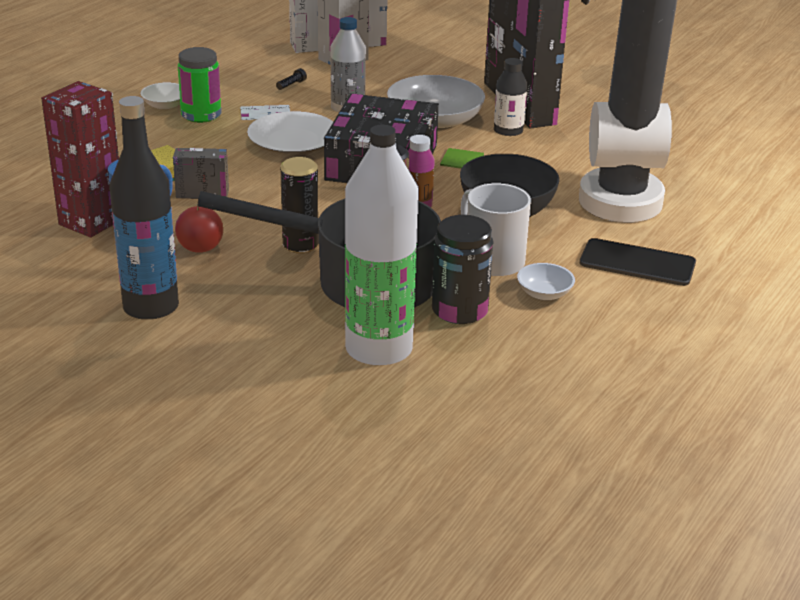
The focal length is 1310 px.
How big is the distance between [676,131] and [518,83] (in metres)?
0.30

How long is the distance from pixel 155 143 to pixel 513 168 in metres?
0.61

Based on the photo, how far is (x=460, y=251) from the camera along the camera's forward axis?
5.589 feet

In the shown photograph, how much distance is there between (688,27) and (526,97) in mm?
610

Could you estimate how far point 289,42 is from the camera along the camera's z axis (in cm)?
258.5

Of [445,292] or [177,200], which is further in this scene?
[177,200]

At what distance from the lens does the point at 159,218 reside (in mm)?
1688

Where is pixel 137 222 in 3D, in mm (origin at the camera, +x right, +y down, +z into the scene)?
(-336, -99, 1678)

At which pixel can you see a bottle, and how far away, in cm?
(510, 99), 221.8 cm

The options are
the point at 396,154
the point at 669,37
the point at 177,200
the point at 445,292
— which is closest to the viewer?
the point at 396,154

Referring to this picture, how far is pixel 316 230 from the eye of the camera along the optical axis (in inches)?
71.07

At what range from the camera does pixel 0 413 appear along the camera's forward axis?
1.58m

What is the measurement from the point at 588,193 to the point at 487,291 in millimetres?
350

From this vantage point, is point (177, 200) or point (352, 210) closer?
point (352, 210)

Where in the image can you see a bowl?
[545,280]

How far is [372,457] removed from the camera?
153.2cm

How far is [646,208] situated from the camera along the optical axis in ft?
6.57

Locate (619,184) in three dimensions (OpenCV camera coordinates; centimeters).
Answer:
(33.5, -17.6, 200.4)

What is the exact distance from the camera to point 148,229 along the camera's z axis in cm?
168.7
